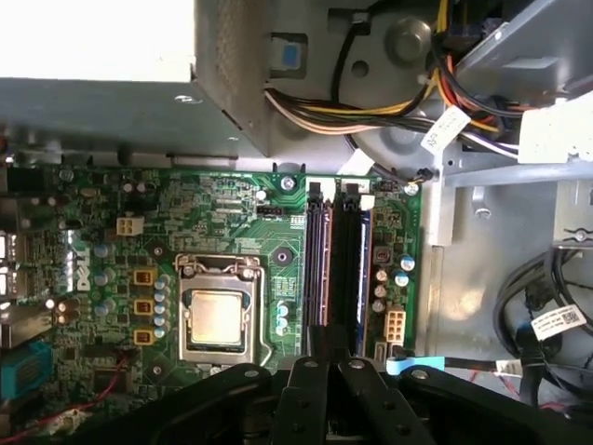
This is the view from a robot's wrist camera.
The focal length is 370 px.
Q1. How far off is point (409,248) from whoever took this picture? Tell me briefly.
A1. The camera sees point (409,248) at a depth of 21.8 centimeters.

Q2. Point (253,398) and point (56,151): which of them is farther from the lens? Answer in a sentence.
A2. Between point (253,398) and point (56,151), the object deeper in the scene is point (56,151).

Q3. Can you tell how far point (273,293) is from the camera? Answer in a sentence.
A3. From the look of it, point (273,293) is 22.2 centimeters from the camera.

